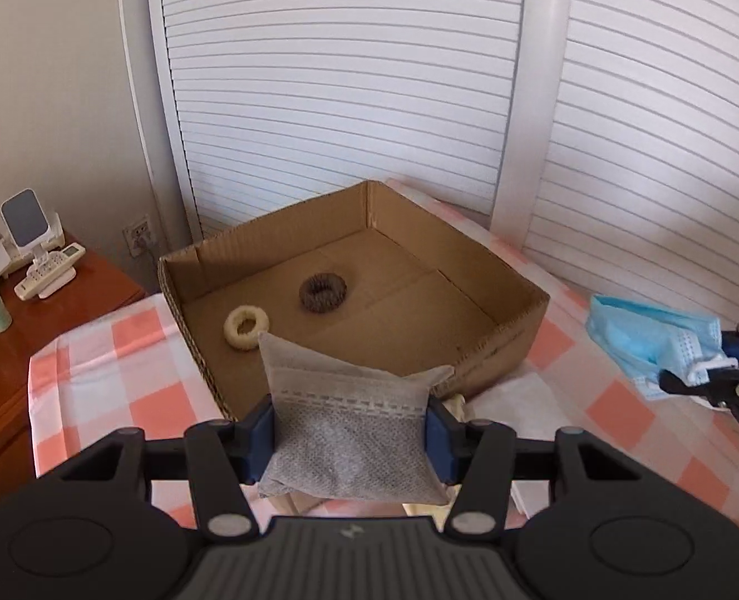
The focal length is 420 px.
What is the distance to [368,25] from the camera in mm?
485

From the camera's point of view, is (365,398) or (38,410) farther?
(38,410)

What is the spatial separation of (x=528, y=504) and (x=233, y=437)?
0.235 meters

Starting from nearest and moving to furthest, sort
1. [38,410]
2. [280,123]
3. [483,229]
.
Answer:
[38,410] < [483,229] < [280,123]

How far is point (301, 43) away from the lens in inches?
21.72

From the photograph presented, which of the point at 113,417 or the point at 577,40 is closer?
the point at 113,417

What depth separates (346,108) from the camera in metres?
0.589

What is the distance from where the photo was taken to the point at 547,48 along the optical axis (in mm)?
359

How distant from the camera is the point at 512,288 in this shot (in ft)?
1.131

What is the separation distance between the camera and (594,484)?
0.066 meters

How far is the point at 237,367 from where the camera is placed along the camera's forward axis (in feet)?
1.103

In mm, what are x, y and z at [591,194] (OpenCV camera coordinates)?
(266, -126, 434)

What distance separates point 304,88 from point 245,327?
0.438 m

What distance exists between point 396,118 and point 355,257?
0.800ft

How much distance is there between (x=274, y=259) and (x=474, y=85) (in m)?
0.332

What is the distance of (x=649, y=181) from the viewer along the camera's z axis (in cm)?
38.0

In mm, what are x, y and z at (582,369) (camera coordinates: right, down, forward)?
(203, 65, 355)

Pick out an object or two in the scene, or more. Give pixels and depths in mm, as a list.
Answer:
- open cardboard box (518, 321): 291 mm
- brown scrunchie (321, 293): 388 mm
- grey fabric sachet (351, 421): 131 mm
- cream scrunchie (246, 328): 364 mm
